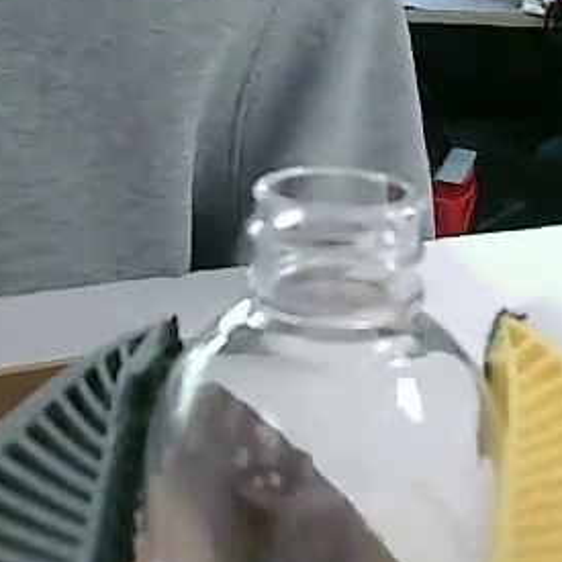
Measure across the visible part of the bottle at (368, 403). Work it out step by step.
Real size ~ 3.8 cm
Opposite edges: (160, 403), (491, 403)
Apparent size = 491 - 160 = 331 px
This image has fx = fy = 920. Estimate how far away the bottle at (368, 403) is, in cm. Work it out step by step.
Distance = focal length * real size / apparent size = 920 * 3.8 / 331 = 10.6 cm
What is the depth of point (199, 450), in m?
0.101
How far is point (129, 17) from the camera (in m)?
0.463
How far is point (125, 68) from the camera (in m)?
0.473
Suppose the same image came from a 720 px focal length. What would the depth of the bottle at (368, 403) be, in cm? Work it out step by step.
Distance = focal length * real size / apparent size = 720 * 3.8 / 331 = 8.3 cm
